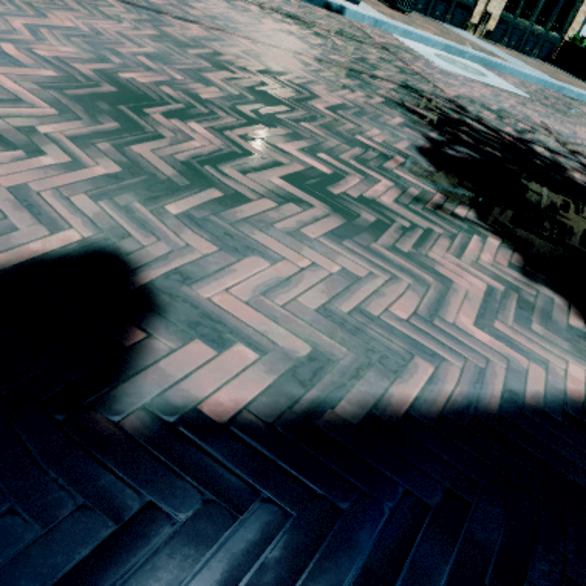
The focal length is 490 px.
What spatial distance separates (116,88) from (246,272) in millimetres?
1714

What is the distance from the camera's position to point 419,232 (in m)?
2.53

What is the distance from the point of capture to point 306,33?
6.41 meters

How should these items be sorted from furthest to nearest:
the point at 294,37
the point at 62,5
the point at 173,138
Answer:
the point at 294,37
the point at 62,5
the point at 173,138

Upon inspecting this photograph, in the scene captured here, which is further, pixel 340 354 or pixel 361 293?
pixel 361 293

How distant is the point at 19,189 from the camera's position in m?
1.85

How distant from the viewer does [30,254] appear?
159cm

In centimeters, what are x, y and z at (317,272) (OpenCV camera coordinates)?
(11, -8, 195)

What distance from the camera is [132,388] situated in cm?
128

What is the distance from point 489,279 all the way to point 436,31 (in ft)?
39.1

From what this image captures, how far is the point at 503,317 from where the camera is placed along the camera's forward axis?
6.80ft

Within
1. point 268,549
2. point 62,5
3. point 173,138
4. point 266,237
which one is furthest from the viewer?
point 62,5

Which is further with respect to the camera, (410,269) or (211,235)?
(410,269)

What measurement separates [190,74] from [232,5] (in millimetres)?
3457

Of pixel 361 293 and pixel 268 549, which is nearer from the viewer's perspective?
pixel 268 549

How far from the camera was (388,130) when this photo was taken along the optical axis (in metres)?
3.93

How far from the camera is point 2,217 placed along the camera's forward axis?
170cm

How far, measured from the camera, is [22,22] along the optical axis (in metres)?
3.33

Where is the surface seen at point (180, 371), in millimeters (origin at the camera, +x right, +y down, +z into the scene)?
(-296, 214, 1363)

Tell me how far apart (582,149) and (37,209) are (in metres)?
6.49

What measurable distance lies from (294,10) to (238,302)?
749cm

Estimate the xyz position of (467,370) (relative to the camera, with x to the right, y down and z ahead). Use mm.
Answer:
(629, 277, 1704)

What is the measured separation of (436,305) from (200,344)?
1.02 m
